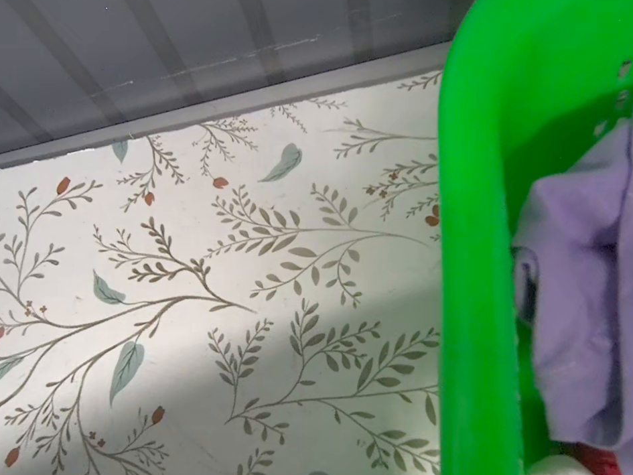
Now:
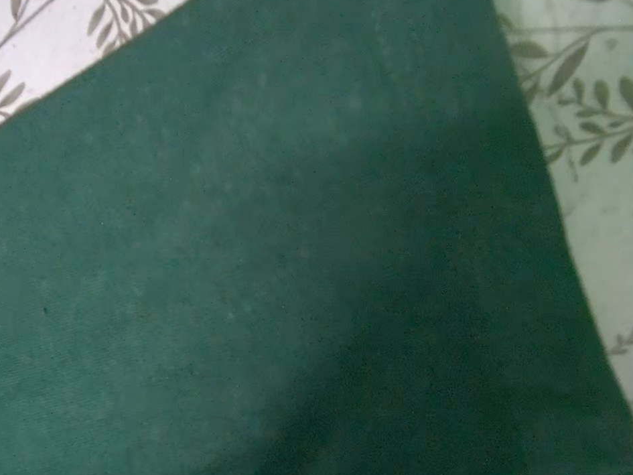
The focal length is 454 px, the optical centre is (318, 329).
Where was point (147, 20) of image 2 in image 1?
out of view
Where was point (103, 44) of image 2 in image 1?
out of view
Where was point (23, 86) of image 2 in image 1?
out of view
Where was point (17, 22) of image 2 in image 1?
out of view
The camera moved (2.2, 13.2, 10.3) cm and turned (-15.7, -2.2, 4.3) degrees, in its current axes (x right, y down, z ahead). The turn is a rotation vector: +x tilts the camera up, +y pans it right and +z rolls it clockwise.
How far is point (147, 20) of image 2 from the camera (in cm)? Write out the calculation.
Same point in image 1: out of view, so can't triangulate
Estimated depth ~ 12.3 cm
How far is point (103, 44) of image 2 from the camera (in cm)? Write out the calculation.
Same point in image 1: out of view, so can't triangulate
Estimated depth ~ 12.6 cm
